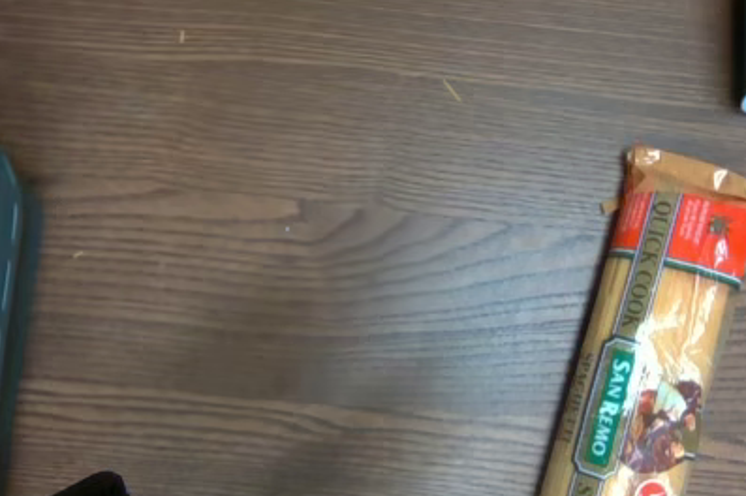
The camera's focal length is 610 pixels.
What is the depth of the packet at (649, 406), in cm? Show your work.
True span ≈ 7.6 cm
Edges: (570, 385), (701, 420)
Span in pixels = √((701 − 570)² + (420 − 385)²) = 136 px
Distance from the camera = focal length × true span ÷ span in pixels = 610 × 7.6 ÷ 136 = 34.1 cm
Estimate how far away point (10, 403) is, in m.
0.360
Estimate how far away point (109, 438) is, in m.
0.363
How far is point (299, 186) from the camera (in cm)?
38.4
